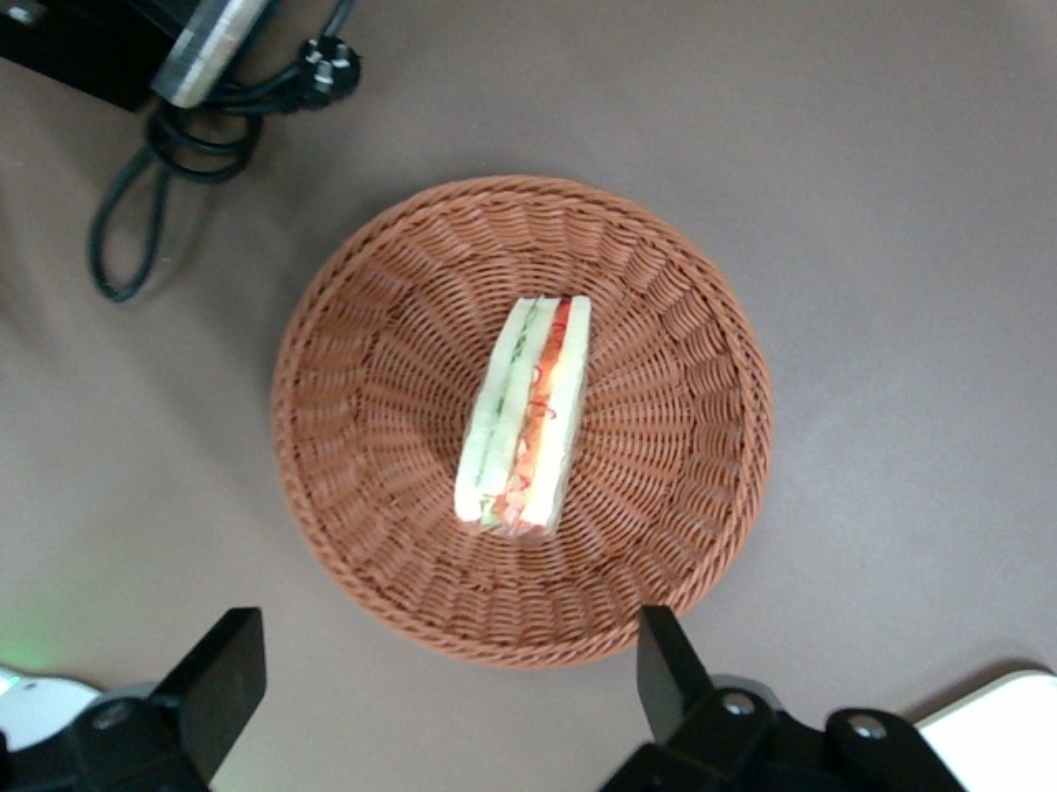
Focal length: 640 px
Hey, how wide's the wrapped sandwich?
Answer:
5.6 cm.
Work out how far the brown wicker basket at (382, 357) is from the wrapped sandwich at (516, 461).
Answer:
14.6 cm.
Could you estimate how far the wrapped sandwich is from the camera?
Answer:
31.7 cm.
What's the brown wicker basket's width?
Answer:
28.9 cm.
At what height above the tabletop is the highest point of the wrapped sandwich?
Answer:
12.9 cm.
